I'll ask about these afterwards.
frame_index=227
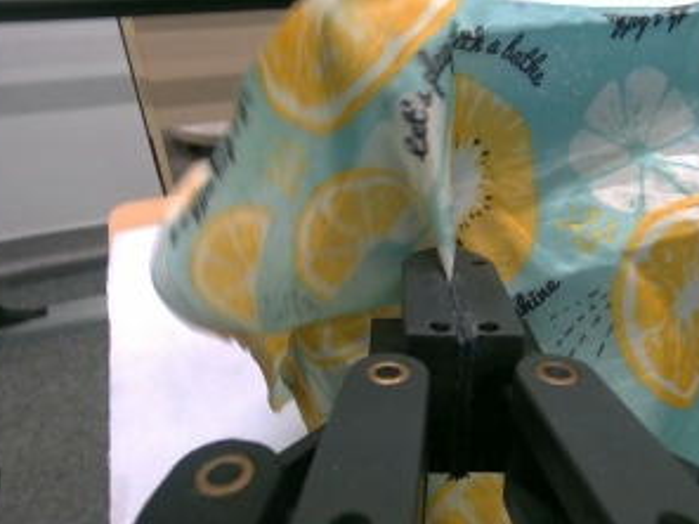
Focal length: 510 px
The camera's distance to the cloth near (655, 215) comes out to 129 millimeters.
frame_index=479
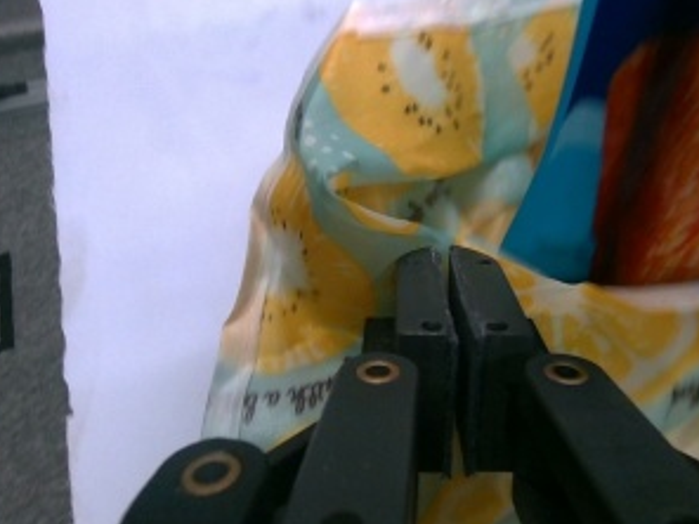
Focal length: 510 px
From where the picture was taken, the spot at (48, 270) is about 908 millimeters away.
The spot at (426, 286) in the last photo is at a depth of 90 millimeters.
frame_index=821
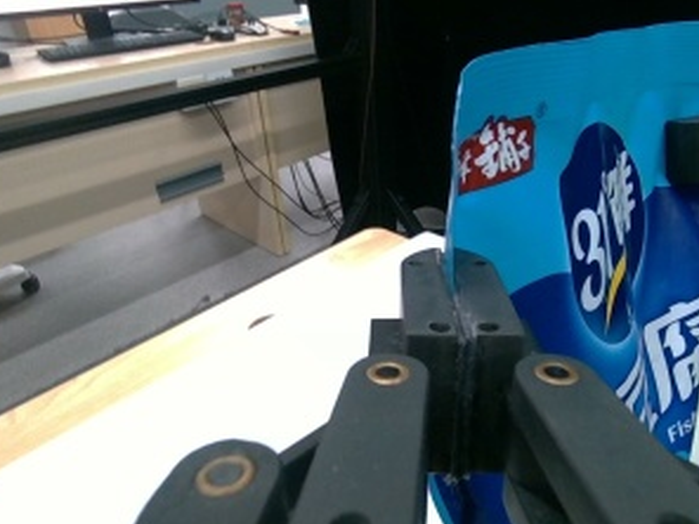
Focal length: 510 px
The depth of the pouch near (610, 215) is 154 millimeters.
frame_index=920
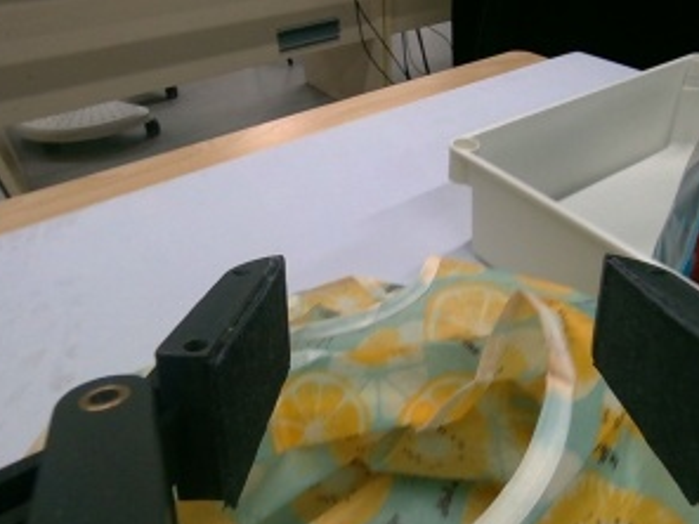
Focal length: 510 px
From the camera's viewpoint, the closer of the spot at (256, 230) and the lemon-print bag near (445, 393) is the lemon-print bag near (445, 393).
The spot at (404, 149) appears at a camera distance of 481 millimeters.
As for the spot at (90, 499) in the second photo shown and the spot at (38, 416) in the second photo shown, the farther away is the spot at (38, 416) in the second photo shown.
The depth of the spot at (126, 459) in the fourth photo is 58 millimeters.
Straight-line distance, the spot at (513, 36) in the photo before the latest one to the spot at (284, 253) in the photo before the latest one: 1055 millimeters.
